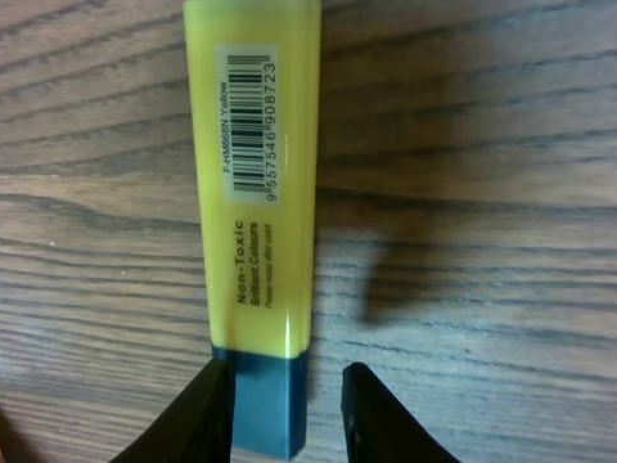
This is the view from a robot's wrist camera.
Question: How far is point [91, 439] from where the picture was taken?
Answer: I'd estimate 0.151 meters.

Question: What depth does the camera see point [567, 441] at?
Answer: That's 0.109 meters.

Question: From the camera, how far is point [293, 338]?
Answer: Roughly 0.093 meters from the viewpoint.

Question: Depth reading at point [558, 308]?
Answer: About 0.095 meters.

